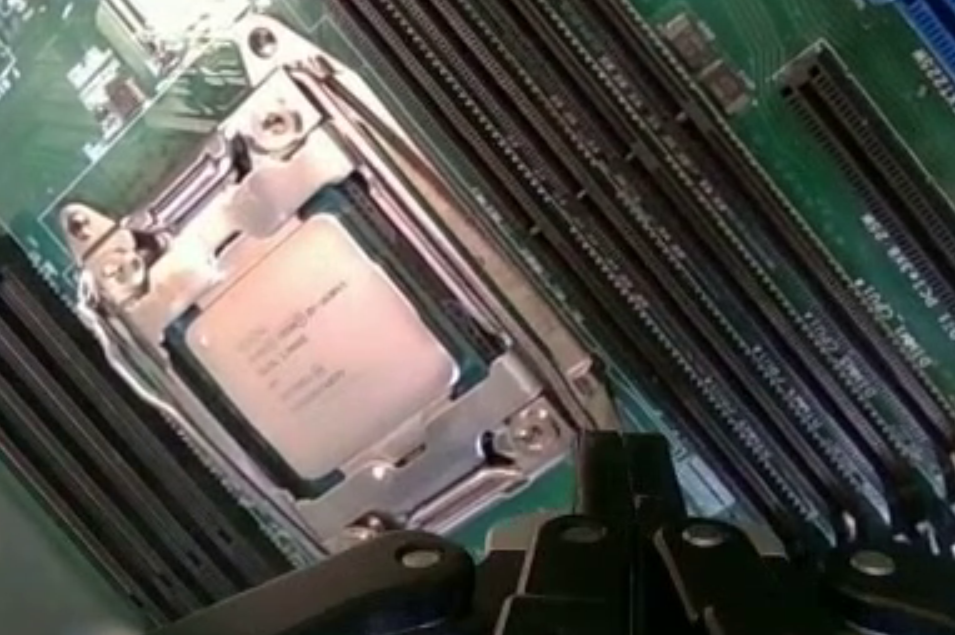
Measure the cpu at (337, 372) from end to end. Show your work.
Physical size ≈ 4.0 cm
Opposite edges: (248, 265), (389, 434)
Size in the image = sqrt((389 - 248)^2 + (434 - 265)^2) = 220 px
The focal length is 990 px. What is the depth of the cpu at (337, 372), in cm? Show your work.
Depth = focal length * physical size / size in the image = 990 * 4.0 / 220 = 18.0 cm
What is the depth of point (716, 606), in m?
0.094
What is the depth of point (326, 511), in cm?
18.8
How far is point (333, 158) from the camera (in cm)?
16.6
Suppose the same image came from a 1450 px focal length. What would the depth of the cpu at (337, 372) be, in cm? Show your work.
Depth = focal length * physical size / size in the image = 1450 * 4.0 / 220 = 26.4 cm
